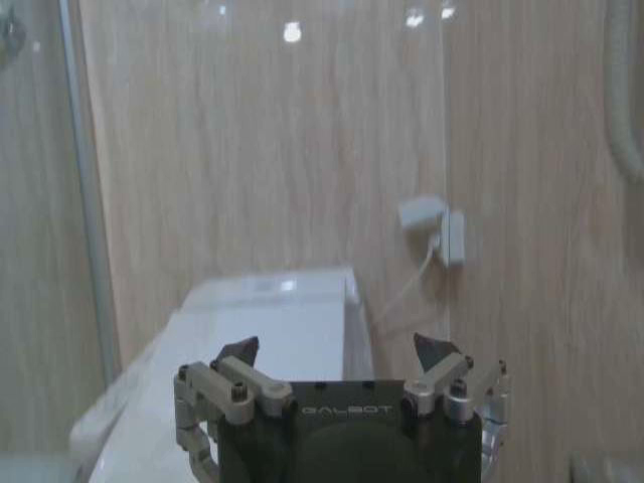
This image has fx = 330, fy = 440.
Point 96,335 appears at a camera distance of 906 millimeters.
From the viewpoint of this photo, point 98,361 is 908 millimeters away.
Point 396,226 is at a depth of 858 millimeters.
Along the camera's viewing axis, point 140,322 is 918 millimeters out.
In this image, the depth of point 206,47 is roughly 864 millimeters.
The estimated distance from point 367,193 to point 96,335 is 819 millimeters.
